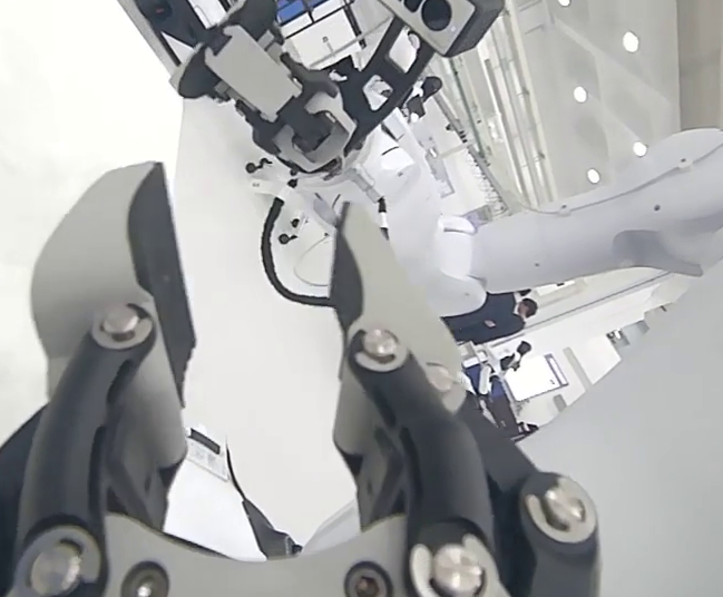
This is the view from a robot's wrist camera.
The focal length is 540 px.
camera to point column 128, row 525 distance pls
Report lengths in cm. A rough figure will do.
Depth: 7 centimetres.

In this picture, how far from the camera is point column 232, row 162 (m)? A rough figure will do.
2.90 metres.

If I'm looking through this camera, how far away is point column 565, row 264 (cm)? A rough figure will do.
Roughly 58 centimetres.

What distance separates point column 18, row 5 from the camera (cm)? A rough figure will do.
37 centimetres or so.

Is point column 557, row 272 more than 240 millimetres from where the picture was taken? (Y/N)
Y.

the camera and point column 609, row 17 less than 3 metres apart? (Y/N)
N.

